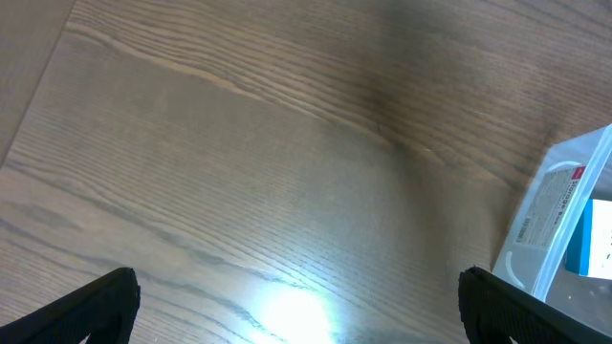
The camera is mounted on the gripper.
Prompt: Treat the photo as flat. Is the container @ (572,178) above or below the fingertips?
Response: above

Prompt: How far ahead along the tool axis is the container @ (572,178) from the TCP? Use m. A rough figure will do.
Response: 0.17

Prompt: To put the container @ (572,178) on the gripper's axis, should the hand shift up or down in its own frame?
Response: down

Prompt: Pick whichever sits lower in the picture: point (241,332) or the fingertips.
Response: point (241,332)

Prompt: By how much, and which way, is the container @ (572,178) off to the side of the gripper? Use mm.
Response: right: 234

